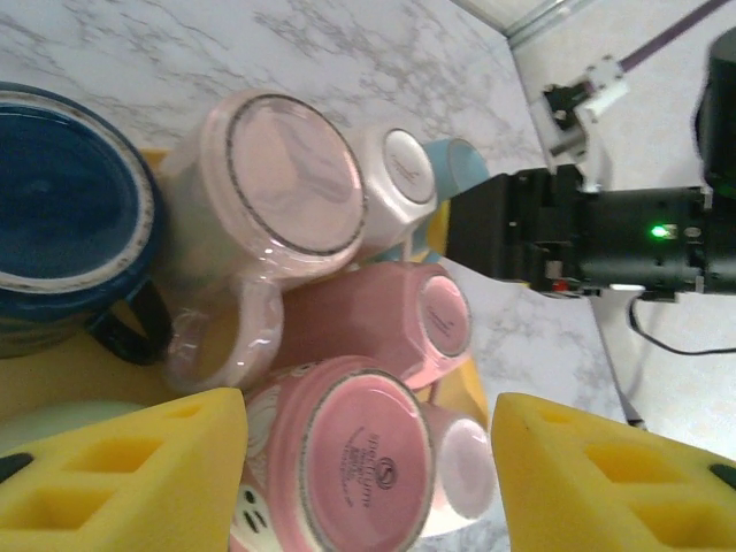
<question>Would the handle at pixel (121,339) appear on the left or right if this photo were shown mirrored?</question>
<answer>right</answer>
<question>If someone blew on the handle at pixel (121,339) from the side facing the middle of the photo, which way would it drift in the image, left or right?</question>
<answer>left</answer>
